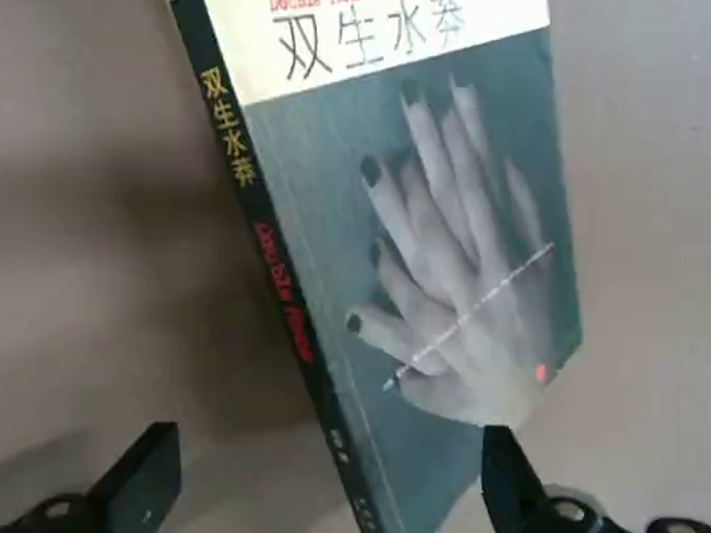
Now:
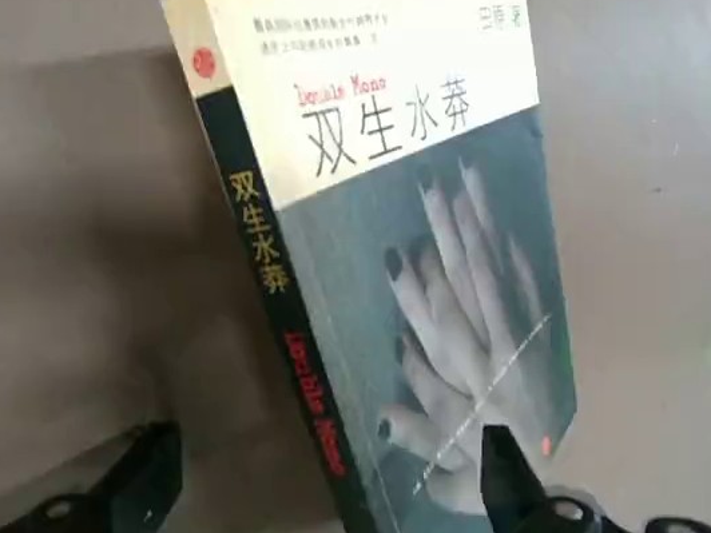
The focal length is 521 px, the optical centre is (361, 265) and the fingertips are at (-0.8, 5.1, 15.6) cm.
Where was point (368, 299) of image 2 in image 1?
[341, 203]
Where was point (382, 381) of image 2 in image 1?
[354, 280]
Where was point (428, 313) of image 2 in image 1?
[408, 224]
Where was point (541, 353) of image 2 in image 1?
[541, 281]
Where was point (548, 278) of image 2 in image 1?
[553, 208]
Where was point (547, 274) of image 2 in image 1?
[551, 203]
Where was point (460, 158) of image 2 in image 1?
[451, 75]
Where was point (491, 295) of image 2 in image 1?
[482, 216]
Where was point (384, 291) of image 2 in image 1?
[360, 197]
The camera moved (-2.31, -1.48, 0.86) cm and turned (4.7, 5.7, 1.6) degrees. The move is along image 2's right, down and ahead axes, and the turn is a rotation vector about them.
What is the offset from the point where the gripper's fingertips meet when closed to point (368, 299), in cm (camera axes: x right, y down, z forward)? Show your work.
In image 1: (341, 203)
Lens distortion: small
Without the rotation = (341, 203) rotated by (-4.7, -5.7, -1.6) degrees = (288, 247)
Parallax in x = 288 - 368 = -80 px
Pixels from centre = 288 - 361 = -73 px
Depth = (focal length × move right - pixels from centre × move ahead) / parallax = (521 × (-2.31) - (-73) × 0.86) / (-80) = (-1203.51 - (-62.78)) / (-80) = -1140.73 / (-80) = 14.3 cm
Right of the camera = (x - centre x) × depth / focal length = (368 - 361) × 14.3 / 521 = 0.2 cm
Down from the camera = (y - centre y) × depth / focal length = (299 - 265) × 14.3 / 521 = 0.9 cm
From the fingertips = (right, down, depth) - fingertips = (0.2, 0.9, 14.3) - (-0.8, 5.1, 15.6) = (1.0, -4.2, -1.3) cm
Between the fingers? no
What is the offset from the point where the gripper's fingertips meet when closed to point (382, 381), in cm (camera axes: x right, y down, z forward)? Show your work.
In image 1: (354, 280)
Lens distortion: small
Without the rotation = (354, 280) rotated by (-4.7, -5.7, -1.6) degrees = (303, 324)
Parallax in x = 303 - 382 = -79 px
Pixels from centre = 303 - 361 = -58 px
Depth = (focal length × move right - pixels from centre × move ahead) / parallax = (521 × (-2.31) - (-58) × 0.86) / (-79) = (-1203.51 - (-49.88)) / (-79) = -1153.63 / (-79) = 14.6 cm
Right of the camera = (x - centre x) × depth / focal length = (382 - 361) × 14.6 / 521 = 0.6 cm
Down from the camera = (y - centre y) × depth / focal length = (381 - 265) × 14.6 / 521 = 3.3 cm
From the fingertips = (right, down, depth) - fingertips = (0.6, 3.3, 14.6) - (-0.8, 5.1, 15.6) = (1.4, -1.8, -1.0) cm
Between the fingers? no
